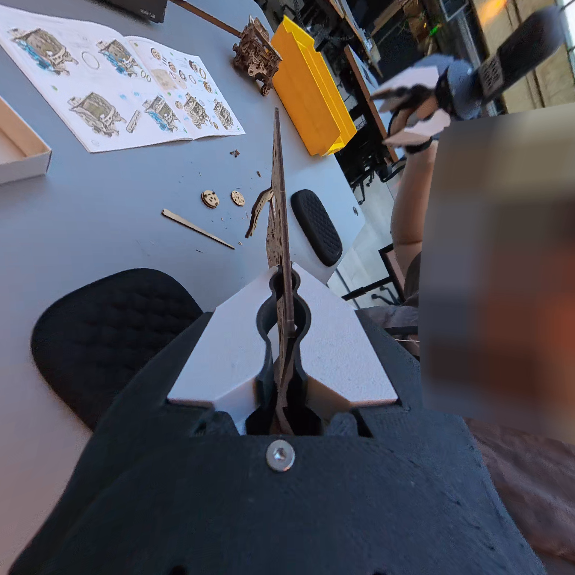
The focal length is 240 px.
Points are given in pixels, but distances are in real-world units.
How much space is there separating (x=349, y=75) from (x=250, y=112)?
168.2 centimetres

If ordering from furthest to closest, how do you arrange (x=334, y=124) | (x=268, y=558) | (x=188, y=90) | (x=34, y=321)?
(x=334, y=124) > (x=188, y=90) > (x=34, y=321) > (x=268, y=558)

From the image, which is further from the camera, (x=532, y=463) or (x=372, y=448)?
(x=532, y=463)

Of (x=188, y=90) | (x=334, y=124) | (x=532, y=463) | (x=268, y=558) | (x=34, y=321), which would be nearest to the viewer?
(x=268, y=558)

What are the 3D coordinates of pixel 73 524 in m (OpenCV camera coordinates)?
(-0.039, 0.044, 0.045)

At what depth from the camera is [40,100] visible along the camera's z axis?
0.226m

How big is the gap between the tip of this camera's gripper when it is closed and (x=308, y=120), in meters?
0.655

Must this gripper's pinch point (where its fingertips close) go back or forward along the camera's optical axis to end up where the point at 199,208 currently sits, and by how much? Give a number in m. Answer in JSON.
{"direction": "forward", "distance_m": 0.176}

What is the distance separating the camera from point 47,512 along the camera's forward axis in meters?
0.156

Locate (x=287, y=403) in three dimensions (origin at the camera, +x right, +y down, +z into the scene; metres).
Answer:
(0.000, 0.154, 0.322)

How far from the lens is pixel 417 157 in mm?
415

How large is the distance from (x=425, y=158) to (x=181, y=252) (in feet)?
1.377

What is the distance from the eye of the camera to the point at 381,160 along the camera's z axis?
75.53 inches

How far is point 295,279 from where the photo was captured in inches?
4.70

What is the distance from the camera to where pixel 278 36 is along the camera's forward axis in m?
0.575

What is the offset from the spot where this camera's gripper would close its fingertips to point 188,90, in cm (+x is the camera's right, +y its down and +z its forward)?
(-15.4, -29.3, 22.4)

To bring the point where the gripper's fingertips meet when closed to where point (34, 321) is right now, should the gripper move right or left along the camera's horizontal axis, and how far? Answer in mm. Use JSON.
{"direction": "left", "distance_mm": 187}

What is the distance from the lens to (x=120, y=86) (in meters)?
0.290

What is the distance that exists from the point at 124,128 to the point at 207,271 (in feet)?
0.616

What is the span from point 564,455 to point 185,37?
766mm

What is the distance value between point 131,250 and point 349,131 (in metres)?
0.800

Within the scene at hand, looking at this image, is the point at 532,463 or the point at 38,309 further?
the point at 532,463

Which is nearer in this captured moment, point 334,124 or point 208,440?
point 208,440

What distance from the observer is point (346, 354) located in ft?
0.254

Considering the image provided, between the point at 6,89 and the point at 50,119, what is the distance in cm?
3.0

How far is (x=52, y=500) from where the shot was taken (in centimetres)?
15.9

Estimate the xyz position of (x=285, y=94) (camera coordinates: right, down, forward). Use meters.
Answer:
(-0.004, -0.510, 0.637)
